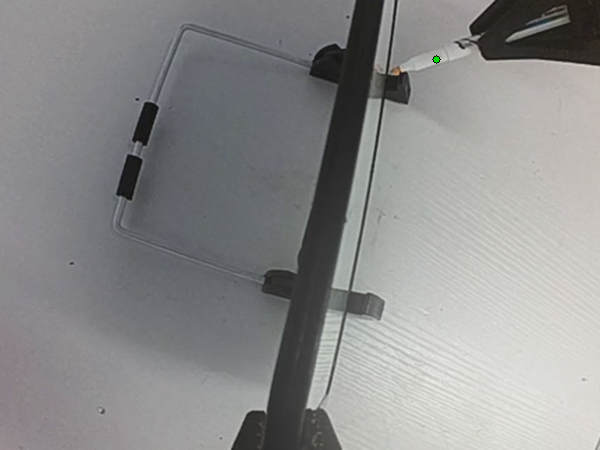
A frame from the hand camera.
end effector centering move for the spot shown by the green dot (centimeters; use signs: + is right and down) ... 8.5, -4.0
